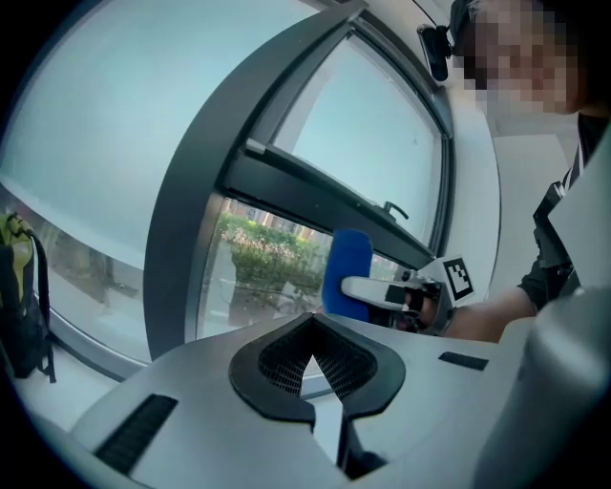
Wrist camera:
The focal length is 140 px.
What's the depth of the spot at pixel (294, 327) in this frame? Round it. Don't use digits. -> Eight centimetres.
Estimate the camera's range to the spot at pixel (195, 261). Round it. Don't use digits. -> Twenty centimetres.
How far does the spot at pixel (201, 305) lie from the point of view of this shot? Round it. Don't use digits. -> Thirty centimetres.
Which object lies further away from the lens, the spot at pixel (324, 128) or the spot at pixel (264, 339)? -> The spot at pixel (324, 128).
Could you check if the spot at pixel (213, 184) is closer to the camera than 10 centimetres? -> No.
Please give distance of the spot at pixel (201, 305) from the spot at pixel (213, 184). Round it. Don't use digits. -> Thirty centimetres.
Measure the spot at pixel (264, 339) to the spot at pixel (324, 128), straight line. Round it. Don't use digits. -> Forty-five centimetres.
